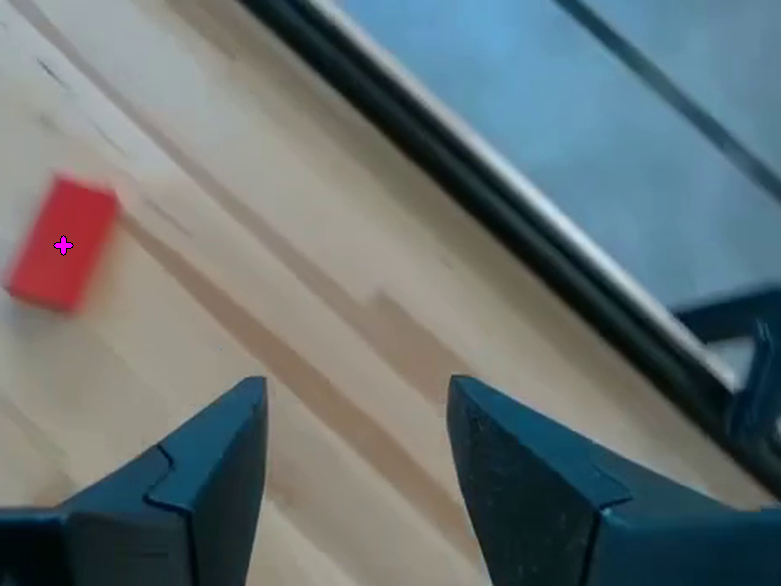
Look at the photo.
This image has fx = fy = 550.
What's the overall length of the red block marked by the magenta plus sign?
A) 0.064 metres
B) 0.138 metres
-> A)
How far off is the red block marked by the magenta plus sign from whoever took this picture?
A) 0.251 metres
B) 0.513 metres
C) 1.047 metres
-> A)
